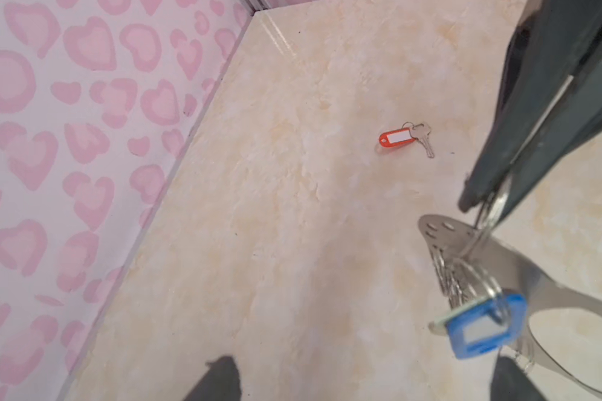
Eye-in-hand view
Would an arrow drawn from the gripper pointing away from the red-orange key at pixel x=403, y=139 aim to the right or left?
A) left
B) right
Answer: A
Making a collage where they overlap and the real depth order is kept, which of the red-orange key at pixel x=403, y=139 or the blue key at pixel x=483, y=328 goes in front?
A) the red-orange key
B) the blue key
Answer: B
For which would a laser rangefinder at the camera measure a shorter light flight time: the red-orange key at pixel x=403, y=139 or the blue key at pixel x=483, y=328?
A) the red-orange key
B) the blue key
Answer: B
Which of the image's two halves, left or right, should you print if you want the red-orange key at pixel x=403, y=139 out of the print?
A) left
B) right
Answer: A
